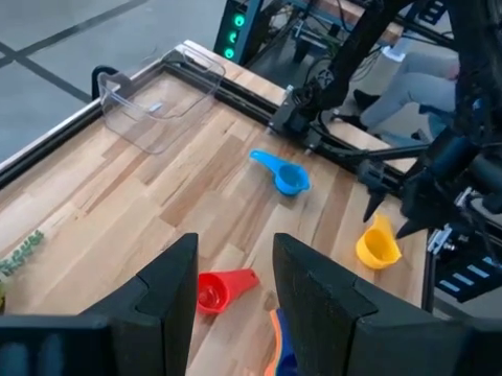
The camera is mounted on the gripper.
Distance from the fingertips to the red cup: 0.432 m.
